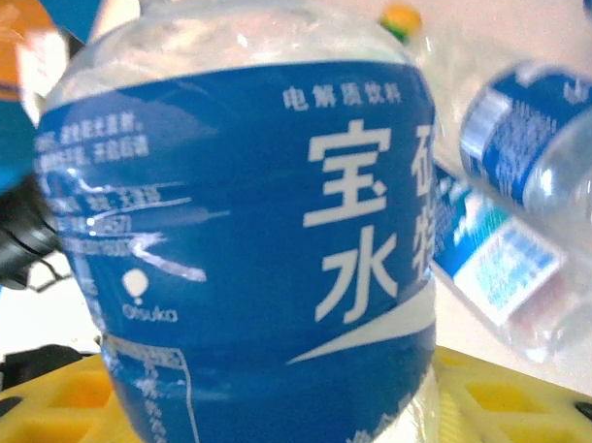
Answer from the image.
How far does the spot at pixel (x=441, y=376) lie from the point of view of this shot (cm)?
7.1 centimetres.

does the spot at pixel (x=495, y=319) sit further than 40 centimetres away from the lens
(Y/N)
N.

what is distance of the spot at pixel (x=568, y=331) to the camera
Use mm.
191 millimetres.

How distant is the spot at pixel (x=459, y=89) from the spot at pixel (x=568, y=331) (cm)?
13.5 centimetres.

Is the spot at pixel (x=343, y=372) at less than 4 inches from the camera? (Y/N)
Y.

